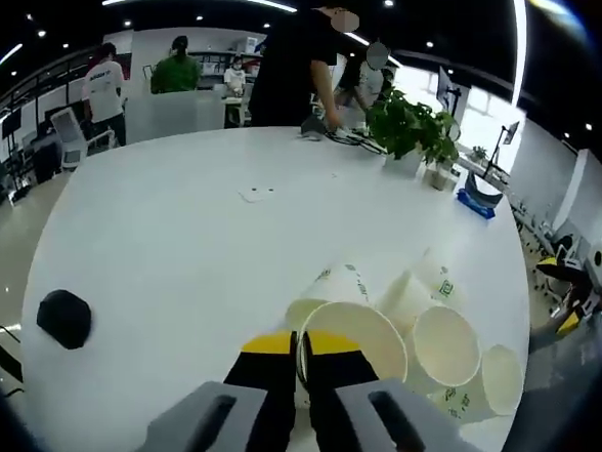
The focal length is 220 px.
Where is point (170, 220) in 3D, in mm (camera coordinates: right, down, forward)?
(-206, -9, 298)

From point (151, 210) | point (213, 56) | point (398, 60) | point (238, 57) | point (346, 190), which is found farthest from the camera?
point (398, 60)

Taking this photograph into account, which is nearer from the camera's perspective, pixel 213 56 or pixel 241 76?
pixel 241 76

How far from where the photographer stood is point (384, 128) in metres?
0.664

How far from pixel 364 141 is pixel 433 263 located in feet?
3.044

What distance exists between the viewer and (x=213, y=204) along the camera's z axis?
354 millimetres

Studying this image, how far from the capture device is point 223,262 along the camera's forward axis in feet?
0.835

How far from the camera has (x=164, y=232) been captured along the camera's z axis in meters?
0.275

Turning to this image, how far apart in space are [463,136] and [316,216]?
5.706 meters

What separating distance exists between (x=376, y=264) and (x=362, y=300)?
14.0 centimetres

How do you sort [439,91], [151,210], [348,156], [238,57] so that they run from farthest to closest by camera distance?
[238,57] > [439,91] > [348,156] > [151,210]

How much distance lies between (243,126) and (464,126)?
16.561ft

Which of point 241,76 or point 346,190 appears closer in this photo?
point 346,190

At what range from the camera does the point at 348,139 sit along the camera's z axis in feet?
3.207

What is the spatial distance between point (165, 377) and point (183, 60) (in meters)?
2.283

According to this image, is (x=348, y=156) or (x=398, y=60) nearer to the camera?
(x=348, y=156)

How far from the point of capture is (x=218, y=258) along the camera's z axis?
25.8 centimetres

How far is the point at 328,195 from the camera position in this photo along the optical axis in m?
0.450

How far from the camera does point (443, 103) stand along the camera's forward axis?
1.525 metres

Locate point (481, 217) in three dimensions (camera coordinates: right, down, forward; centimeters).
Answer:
(63.7, -3.1, 56.6)

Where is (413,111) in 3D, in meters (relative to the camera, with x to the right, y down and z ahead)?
(0.367, -0.374, 0.567)

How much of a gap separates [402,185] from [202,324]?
2.083ft

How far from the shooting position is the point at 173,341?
0.519ft
